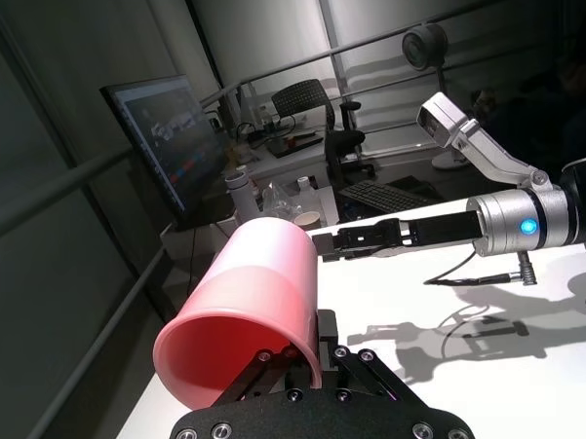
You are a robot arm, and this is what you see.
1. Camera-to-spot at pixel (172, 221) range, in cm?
133.5 centimeters
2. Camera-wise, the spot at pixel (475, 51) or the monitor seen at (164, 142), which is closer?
the monitor seen at (164, 142)
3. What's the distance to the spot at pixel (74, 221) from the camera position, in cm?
116.6 centimeters
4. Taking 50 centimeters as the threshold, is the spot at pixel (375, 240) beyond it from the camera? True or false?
false
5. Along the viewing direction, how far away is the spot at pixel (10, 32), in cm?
111.1 centimeters
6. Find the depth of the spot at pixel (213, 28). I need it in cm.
325.1 centimeters
